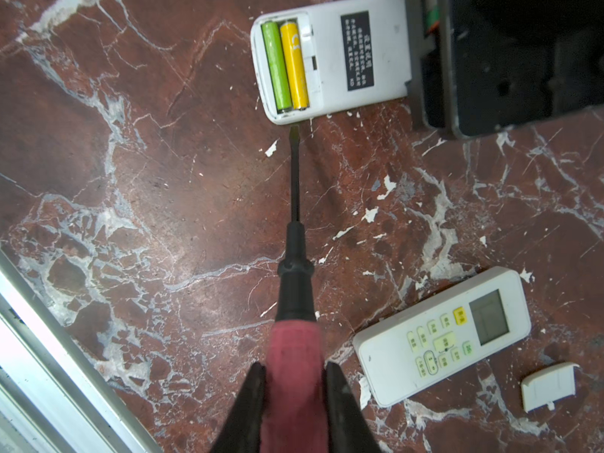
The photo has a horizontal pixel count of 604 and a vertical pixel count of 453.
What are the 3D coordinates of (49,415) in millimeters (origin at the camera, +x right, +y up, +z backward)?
(-177, -124, -170)

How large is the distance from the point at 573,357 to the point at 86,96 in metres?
0.42

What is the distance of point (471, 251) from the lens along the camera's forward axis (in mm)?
206

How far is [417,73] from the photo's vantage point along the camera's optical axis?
0.335 feet

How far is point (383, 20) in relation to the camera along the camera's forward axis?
0.15 meters

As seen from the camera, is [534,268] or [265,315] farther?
[534,268]

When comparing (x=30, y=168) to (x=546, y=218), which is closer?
(x=30, y=168)

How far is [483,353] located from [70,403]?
11.92 inches

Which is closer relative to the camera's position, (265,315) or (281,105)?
(281,105)

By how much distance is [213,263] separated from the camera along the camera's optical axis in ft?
0.58

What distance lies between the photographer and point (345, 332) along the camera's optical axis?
19.8 centimetres

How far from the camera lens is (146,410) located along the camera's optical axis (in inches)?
7.11

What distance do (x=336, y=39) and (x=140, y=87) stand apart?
0.12 meters

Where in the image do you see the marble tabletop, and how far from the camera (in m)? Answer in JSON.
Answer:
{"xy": [135, 197], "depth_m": 0.163}

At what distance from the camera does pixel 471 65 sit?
86 mm

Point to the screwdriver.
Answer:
(294, 274)

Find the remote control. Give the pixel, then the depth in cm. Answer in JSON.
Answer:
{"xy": [350, 59], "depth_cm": 15.5}

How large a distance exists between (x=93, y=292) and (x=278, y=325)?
15.6 cm

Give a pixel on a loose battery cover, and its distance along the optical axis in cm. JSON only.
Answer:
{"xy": [549, 385], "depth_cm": 22.9}

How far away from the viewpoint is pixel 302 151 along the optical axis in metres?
0.18

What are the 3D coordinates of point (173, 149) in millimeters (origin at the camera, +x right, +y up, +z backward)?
(-84, 47, -163)
